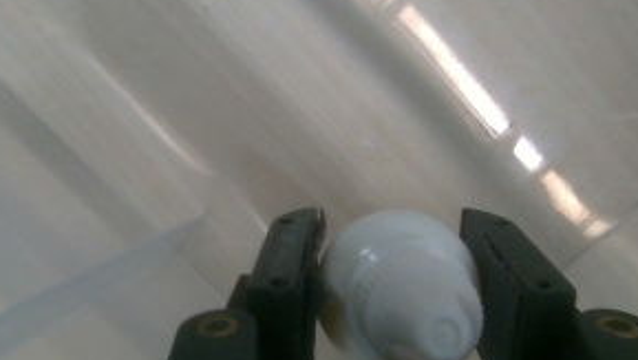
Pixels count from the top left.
Question: Would the small white bottle located at (405, 299) be more than 200 mm from the camera in this shot?
Answer: Nope.

Question: For this photo, is pixel (387, 191) or pixel (272, 334) closer to the camera?
Answer: Pixel (272, 334).

Question: Straight-line distance, the small white bottle located at (405, 299) to pixel (387, 191)?
Answer: 83 mm.

Question: How far off is pixel (135, 226) from pixel (151, 67)?
Answer: 51 mm.

Question: How far apart are pixel (215, 171) and pixel (78, 334) in real space, point to point?
Answer: 76 mm.

Question: Estimate the real-world distance between pixel (137, 51) and pixel (272, 334).
Answer: 113 mm.

Question: Depth estimate for pixel (215, 171), please.
Answer: 156 mm.

